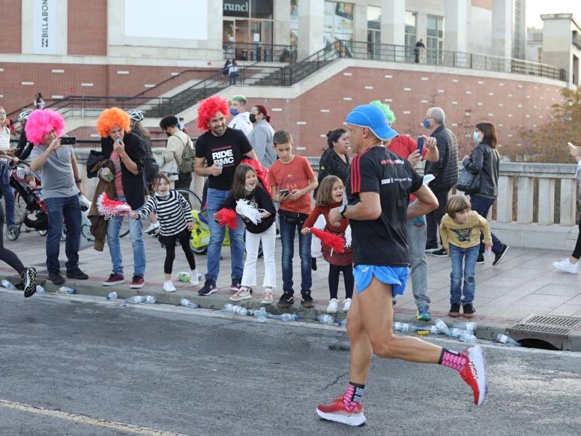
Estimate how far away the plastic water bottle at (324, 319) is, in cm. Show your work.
Opposite edges: (315, 318), (334, 318)
Actual size ≈ 20.1 cm
Size in pixels = 334 − 315 = 19 px
Focal length ≈ 870 px
Distance from the camera = focal length × actual size / size in pixels = 870 × 20.1 / 19 = 920.4 cm
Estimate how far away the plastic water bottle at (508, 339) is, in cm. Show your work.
Opposite edges: (495, 338), (520, 345)
Actual size ≈ 24.1 cm
Size in pixels = √((520 − 495)² + (345 − 338)²) = 26 px
Distance from the camera = focal length × actual size / size in pixels = 870 × 24.1 / 26 = 806.4 cm
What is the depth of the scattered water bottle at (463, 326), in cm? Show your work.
Opposite edges: (453, 324), (476, 327)
Actual size ≈ 22.7 cm
Size in pixels = √((476 − 453)² + (327 − 324)²) = 23 px
Distance from the camera = focal length × actual size / size in pixels = 870 × 22.7 / 23 = 858.7 cm
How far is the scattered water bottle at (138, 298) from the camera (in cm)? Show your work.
Opposite edges: (125, 299), (156, 300)
Actual size ≈ 35.8 cm
Size in pixels = √((156 − 125)² + (300 − 299)²) = 31 px
Distance from the camera = focal length × actual size / size in pixels = 870 × 35.8 / 31 = 1004.7 cm
